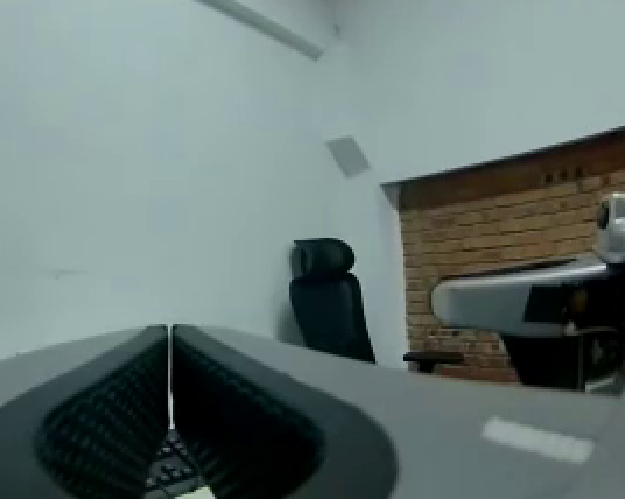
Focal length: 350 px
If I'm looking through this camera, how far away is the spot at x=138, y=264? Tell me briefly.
0.92 metres.
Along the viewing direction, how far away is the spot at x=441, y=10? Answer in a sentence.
The spot at x=441, y=10 sits about 1.59 metres away.
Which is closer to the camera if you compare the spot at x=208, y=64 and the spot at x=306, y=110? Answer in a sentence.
It's the spot at x=208, y=64.
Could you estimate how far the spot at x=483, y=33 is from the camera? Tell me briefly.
Roughly 1.51 metres from the viewpoint.
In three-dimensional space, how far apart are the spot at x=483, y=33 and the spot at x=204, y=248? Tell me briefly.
Around 1.58 metres.
